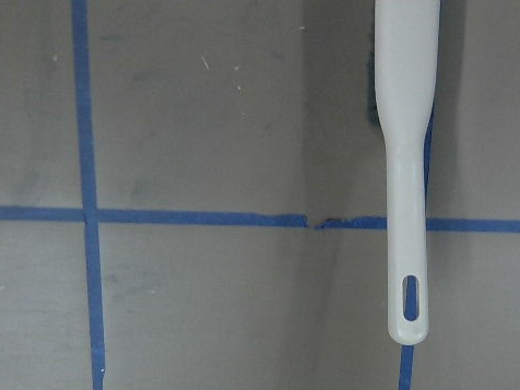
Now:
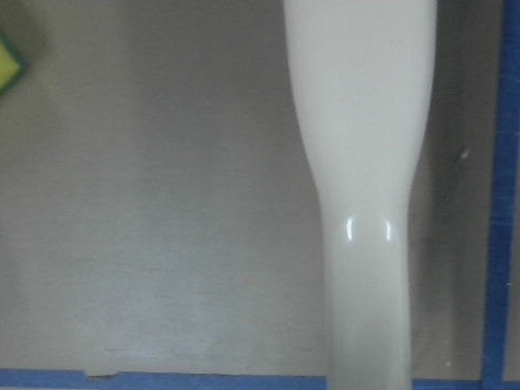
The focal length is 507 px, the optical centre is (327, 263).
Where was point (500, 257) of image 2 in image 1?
[84, 123]
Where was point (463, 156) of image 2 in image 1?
[51, 57]
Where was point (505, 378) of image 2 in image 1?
[99, 206]
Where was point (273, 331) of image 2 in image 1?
out of view
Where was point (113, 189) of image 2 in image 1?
out of view
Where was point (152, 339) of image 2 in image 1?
out of view
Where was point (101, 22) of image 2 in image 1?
out of view
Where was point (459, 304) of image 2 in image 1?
[61, 154]
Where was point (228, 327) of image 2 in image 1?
out of view
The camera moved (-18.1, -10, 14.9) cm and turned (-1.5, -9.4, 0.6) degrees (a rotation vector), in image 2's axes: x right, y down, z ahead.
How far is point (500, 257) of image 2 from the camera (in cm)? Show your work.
Same point in image 1: (84, 123)
Lens distortion: small
With the camera's turn undone = (84, 123) rotated by (1.5, 9.4, -0.6) degrees = (177, 120)
Disparity in x = 177 - 500 = -323 px
Pixels from centre = 177 - 327 = -150 px
Depth = (focal length * move right - pixels from centre * move ahead) / disparity = (507 * (-18.1) - (-150) * 14.9) / (-323) = (-9176.7 - (-2235)) / (-323) = -6941.7 / (-323) = 21.5 cm
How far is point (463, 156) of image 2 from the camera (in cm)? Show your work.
Same point in image 1: (51, 57)
Lens distortion: small
With the camera's turn undone = (51, 57) rotated by (1.5, 9.4, -0.6) degrees = (147, 59)
Disparity in x = 147 - 463 = -316 px
Pixels from centre = 147 - 327 = -180 px
Depth = (focal length * move right - pixels from centre * move ahead) / disparity = (507 * (-18.1) - (-180) * 14.9) / (-316) = (-9176.7 - (-2682)) / (-316) = -6494.7 / (-316) = 20.6 cm
